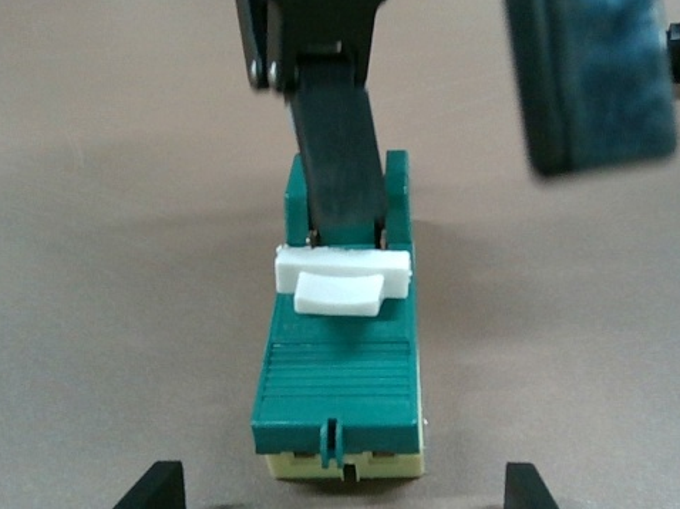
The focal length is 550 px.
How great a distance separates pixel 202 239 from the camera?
24.6 centimetres

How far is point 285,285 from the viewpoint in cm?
16.0

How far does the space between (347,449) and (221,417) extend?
5.2 cm

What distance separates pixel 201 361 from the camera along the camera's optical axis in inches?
7.62

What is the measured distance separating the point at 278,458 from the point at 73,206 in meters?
0.185

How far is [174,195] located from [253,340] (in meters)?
0.107

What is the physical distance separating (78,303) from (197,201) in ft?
0.239

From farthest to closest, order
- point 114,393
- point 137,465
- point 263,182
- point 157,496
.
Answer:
1. point 263,182
2. point 114,393
3. point 137,465
4. point 157,496

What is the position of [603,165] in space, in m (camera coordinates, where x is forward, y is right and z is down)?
(0.107, 0.052, -0.018)

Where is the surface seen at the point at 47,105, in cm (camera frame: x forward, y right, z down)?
(36.5, -18.3, -9.3)

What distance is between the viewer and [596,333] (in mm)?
184

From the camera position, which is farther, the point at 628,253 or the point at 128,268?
the point at 128,268

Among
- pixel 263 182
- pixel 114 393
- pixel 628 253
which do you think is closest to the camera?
pixel 114 393

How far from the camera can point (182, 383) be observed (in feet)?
0.615

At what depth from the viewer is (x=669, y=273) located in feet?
0.664

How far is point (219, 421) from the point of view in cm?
17.4

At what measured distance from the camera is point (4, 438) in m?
0.177

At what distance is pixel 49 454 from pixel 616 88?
18.3 centimetres

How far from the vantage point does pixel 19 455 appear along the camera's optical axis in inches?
6.78

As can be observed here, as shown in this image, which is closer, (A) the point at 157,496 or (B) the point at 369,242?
(A) the point at 157,496

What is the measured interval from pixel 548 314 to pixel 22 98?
0.355 metres

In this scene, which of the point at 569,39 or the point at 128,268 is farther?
the point at 128,268

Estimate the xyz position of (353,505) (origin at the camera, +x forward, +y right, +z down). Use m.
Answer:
(0.148, 0.004, 0.069)
